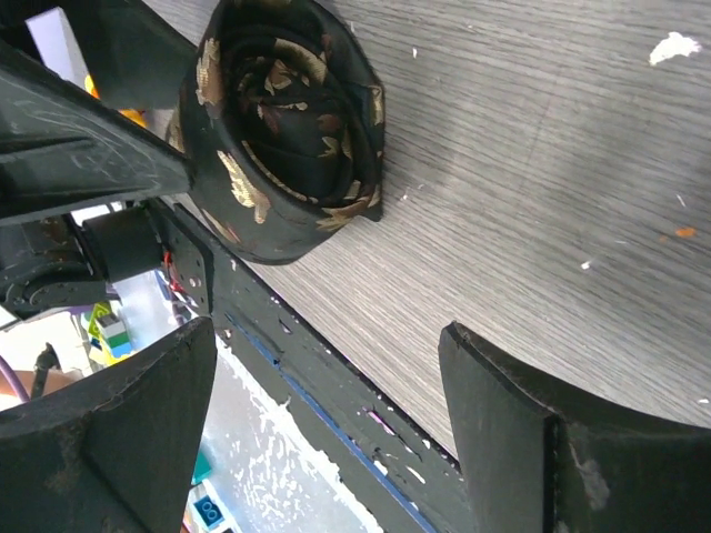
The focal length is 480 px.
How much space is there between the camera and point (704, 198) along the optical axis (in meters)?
0.12

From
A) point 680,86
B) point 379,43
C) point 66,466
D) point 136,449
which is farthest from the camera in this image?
point 379,43

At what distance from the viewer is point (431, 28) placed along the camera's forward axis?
0.17 metres

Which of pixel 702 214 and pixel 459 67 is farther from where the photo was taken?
pixel 459 67

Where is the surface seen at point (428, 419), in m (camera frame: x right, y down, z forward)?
(0.036, 0.077, 0.243)

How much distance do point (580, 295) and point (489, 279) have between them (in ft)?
0.11

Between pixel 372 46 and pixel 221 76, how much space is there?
6.0 centimetres

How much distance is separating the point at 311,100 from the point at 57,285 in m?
0.29

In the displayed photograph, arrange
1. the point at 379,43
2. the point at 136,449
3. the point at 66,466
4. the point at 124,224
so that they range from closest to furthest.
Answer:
the point at 66,466 < the point at 136,449 < the point at 379,43 < the point at 124,224

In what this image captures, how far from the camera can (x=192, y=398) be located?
0.12m

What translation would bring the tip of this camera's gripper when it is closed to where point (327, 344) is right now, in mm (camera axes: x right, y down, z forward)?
(-9, 29, 150)

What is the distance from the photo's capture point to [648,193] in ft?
0.44

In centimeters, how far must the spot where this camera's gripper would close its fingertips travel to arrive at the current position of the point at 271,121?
8.2

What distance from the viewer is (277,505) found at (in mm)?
478

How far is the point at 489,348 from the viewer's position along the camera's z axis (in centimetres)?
11.5

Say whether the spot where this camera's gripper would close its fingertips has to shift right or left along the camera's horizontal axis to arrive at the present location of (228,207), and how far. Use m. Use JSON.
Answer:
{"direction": "left", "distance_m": 0.043}

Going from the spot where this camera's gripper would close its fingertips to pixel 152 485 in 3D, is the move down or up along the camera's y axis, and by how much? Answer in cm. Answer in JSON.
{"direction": "down", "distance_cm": 2.5}

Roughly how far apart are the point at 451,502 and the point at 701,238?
184 millimetres

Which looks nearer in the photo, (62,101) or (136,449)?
(136,449)

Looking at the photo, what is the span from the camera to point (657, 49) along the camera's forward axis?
0.12 metres

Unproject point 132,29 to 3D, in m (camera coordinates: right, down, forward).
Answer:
(-0.106, -0.113, 0.224)

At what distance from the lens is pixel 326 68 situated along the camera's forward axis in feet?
0.65

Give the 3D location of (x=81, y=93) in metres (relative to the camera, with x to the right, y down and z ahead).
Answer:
(-0.092, -0.058, 0.157)

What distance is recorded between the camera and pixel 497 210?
17.1 centimetres

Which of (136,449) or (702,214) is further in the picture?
(702,214)

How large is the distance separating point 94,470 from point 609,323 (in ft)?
0.48

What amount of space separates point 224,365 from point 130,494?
38.3cm
